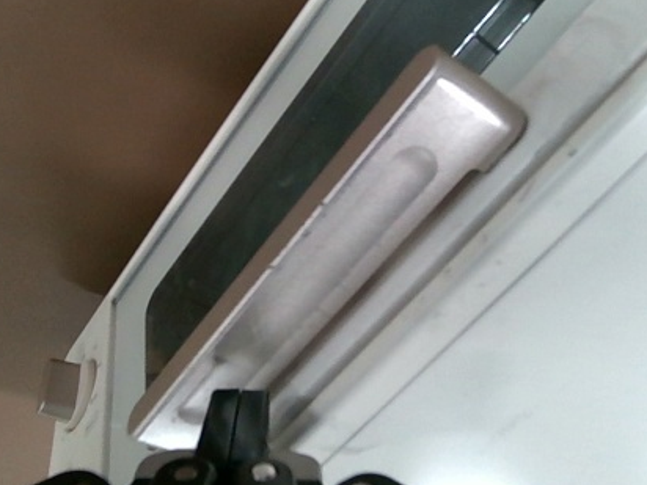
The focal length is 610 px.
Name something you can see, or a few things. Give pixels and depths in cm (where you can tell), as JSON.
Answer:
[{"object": "silver bar handle", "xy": [358, 237], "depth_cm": 14.3}, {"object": "dark glass window", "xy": [296, 143]}]

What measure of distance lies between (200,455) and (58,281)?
0.282 metres

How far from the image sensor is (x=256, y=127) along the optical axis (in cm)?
26.8

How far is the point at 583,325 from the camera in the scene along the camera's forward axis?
15.6 centimetres

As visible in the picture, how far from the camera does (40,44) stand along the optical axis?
10.77 inches

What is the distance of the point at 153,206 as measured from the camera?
1.136ft

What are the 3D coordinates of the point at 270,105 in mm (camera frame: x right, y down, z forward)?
(-23, -61, 265)

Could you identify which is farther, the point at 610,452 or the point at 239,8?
the point at 239,8

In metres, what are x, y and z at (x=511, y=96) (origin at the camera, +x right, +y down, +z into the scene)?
(0.044, -0.034, 0.143)

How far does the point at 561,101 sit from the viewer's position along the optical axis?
0.425 ft

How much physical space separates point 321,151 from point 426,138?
0.084 metres

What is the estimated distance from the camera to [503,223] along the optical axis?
132 mm

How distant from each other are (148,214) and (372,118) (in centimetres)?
24.4

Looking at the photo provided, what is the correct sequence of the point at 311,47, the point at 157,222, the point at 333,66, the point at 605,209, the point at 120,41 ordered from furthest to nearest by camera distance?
the point at 157,222, the point at 120,41, the point at 311,47, the point at 333,66, the point at 605,209

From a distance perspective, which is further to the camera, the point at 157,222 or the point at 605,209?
the point at 157,222

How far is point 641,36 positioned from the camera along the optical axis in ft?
0.391

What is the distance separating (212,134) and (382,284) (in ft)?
0.678

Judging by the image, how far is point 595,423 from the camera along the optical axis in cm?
18.8
